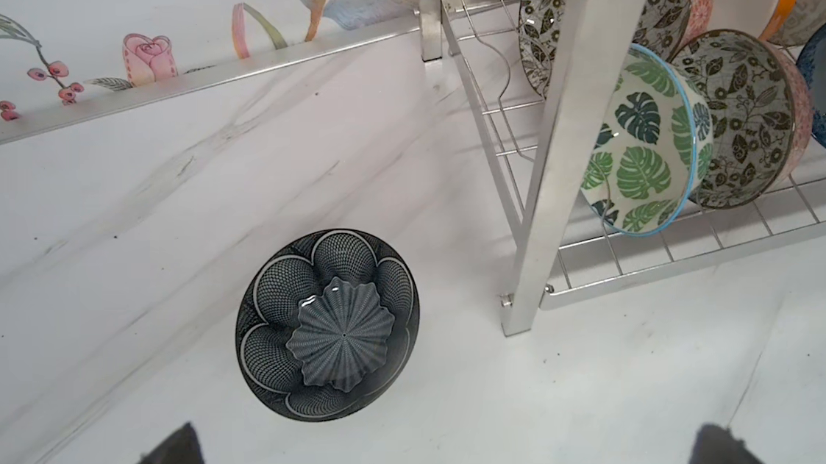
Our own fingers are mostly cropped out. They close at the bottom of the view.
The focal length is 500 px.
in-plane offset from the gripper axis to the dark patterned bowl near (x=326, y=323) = 87 mm left; 156 mm down.
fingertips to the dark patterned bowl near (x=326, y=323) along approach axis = 205 mm.
